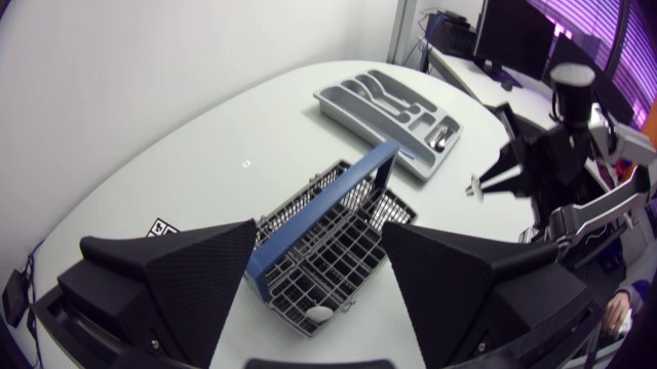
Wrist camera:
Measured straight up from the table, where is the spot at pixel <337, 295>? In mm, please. Its height is 116 millimetres.
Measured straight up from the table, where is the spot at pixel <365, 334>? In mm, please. Its height is 0 millimetres.
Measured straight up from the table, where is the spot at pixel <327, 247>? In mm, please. Its height is 123 millimetres.
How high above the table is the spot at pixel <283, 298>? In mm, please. Its height is 116 millimetres.
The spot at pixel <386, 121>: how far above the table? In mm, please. It's 37 millimetres up.
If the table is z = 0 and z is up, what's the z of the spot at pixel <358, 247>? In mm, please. It's 116 millimetres up.
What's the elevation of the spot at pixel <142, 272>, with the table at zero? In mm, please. It's 339 millimetres up.
